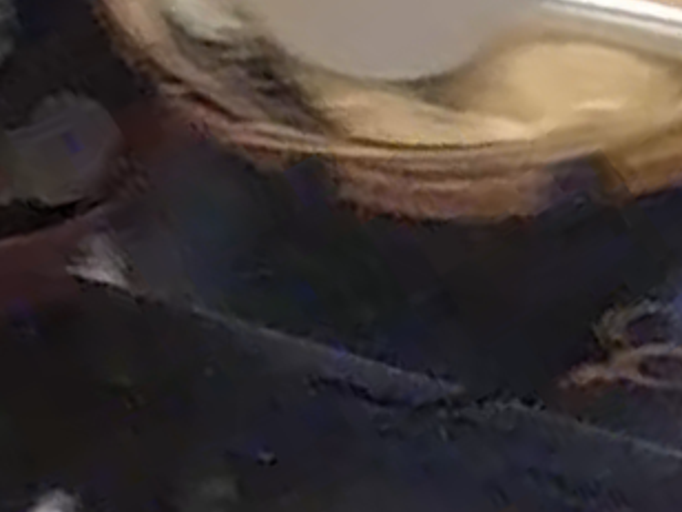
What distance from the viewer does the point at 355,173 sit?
0.745m

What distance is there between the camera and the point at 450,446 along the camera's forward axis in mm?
1145

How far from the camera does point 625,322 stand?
96.5 cm

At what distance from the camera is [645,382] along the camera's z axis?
981mm

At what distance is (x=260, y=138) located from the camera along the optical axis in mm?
768

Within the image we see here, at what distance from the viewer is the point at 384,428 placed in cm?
115.7

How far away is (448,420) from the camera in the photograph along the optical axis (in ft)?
3.725

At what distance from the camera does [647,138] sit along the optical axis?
0.712 meters

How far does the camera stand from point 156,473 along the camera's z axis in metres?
1.191
